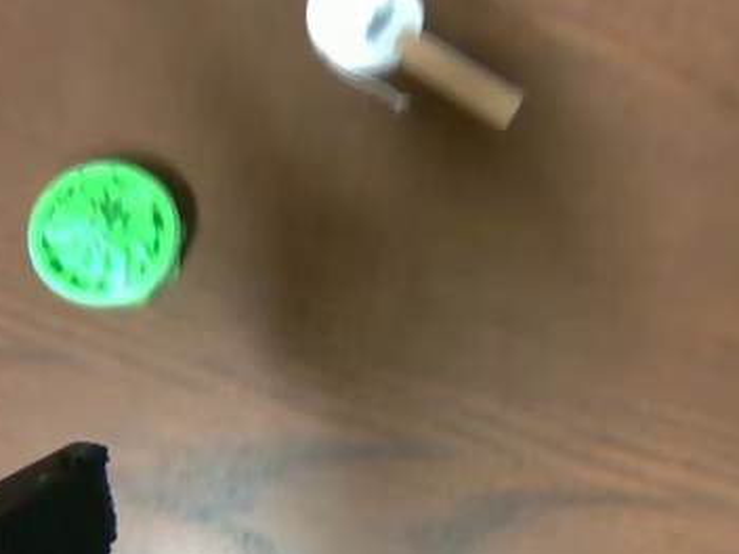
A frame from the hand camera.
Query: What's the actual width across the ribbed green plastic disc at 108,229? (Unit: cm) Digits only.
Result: 5.3
